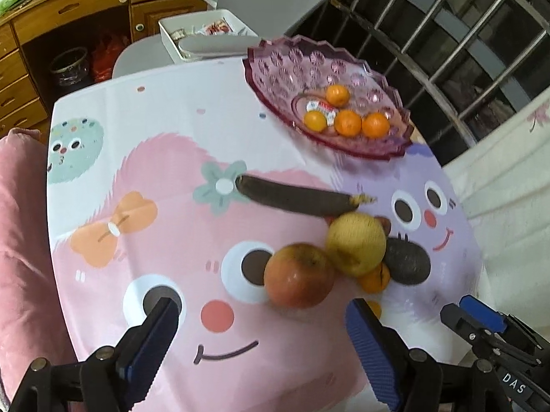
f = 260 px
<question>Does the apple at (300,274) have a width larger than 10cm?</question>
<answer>Nope</answer>
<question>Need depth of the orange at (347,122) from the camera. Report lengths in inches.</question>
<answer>13.5in</answer>
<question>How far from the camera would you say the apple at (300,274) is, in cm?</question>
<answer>22.7cm</answer>
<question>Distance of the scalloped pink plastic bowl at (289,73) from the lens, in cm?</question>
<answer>37.1cm</answer>
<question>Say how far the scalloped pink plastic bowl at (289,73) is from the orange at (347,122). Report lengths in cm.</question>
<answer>13.5cm</answer>
